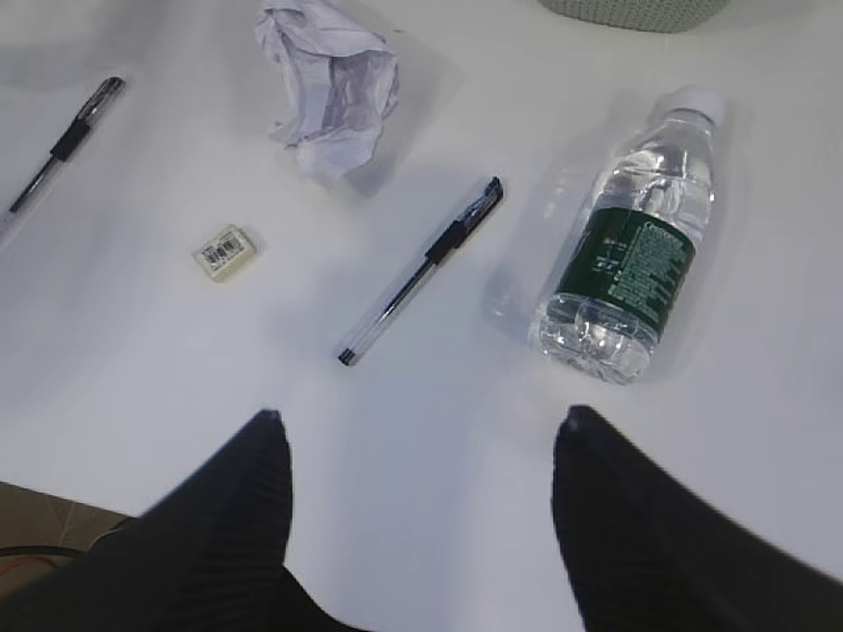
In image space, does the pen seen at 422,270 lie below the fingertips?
No.
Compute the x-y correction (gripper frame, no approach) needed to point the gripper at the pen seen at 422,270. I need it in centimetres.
The alignment correction needed for the pen seen at 422,270 in the tool frame is 0.8 centimetres to the right and 8.0 centimetres down.
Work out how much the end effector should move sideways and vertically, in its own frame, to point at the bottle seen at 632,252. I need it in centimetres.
It's 11.5 centimetres to the right and 4.7 centimetres down.
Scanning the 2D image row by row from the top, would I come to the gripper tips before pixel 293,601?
Yes.
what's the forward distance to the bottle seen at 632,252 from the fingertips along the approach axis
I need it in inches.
8.3 inches in the pointing direction.
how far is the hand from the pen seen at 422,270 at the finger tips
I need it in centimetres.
Close to 27.9 centimetres.
